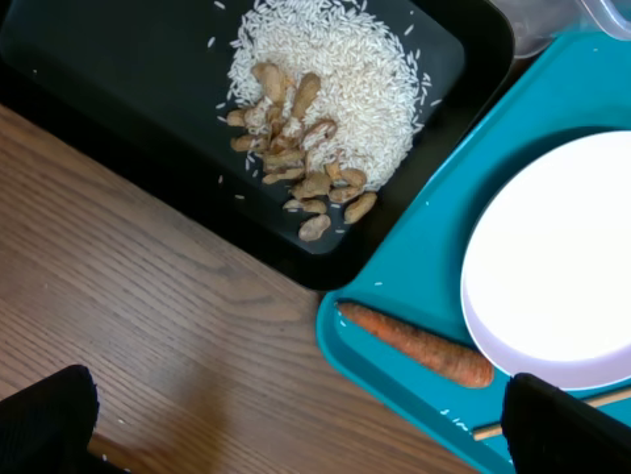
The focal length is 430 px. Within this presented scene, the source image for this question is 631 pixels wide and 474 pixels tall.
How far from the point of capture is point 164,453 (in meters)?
0.348

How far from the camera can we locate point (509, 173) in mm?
292

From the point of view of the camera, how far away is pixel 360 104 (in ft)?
0.856

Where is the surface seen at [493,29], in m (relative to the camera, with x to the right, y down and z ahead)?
(0.097, -0.113, 0.235)

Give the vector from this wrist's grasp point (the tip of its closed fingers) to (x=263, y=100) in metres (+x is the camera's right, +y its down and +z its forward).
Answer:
(-0.028, -0.116, 0.163)

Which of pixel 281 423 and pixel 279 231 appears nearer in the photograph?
pixel 279 231

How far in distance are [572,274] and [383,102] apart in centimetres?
18.8

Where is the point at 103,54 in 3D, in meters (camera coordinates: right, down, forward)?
(-0.129, -0.111, 0.254)

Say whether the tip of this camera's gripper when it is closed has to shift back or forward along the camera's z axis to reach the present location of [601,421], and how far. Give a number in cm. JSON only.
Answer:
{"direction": "back", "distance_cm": 2.4}

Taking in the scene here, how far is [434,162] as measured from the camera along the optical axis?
270 mm

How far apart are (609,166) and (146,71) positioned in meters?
0.308

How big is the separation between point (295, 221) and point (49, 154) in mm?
167

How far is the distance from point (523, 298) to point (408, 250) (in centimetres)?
9.7

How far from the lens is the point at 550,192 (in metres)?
0.295

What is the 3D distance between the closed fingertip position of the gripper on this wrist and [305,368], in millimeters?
245

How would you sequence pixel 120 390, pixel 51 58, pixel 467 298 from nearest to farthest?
1. pixel 51 58
2. pixel 467 298
3. pixel 120 390

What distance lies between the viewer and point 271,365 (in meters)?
0.328

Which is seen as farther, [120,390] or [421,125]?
[120,390]

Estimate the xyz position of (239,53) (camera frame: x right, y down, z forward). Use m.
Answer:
(-0.046, -0.111, 0.256)

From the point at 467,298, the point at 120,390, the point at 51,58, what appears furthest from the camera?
the point at 120,390

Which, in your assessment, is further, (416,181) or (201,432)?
(201,432)

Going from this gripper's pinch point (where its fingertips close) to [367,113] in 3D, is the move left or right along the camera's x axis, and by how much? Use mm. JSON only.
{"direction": "right", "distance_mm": 36}

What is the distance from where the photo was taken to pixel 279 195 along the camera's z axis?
11.21 inches

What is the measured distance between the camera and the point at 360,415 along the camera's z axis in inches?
13.65

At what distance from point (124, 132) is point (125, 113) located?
0.45 inches

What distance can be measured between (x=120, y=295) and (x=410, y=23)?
26.6cm

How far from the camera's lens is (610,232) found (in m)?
0.306
